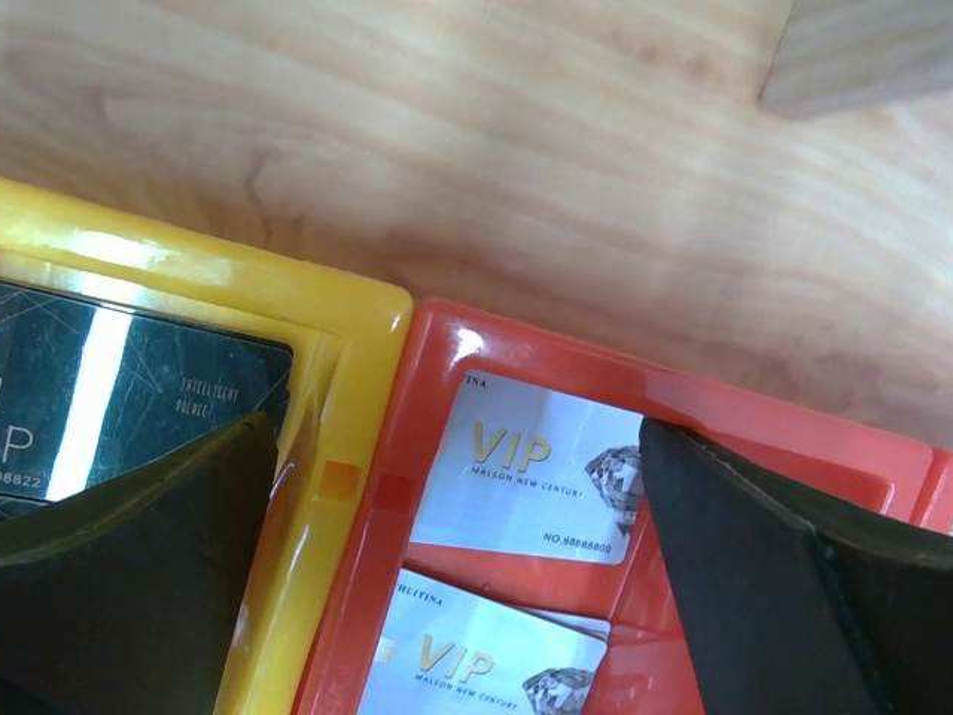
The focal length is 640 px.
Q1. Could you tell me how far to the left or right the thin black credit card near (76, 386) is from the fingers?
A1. left by 8.8 cm

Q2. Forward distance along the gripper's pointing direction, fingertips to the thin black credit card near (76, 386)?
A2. 1.1 cm

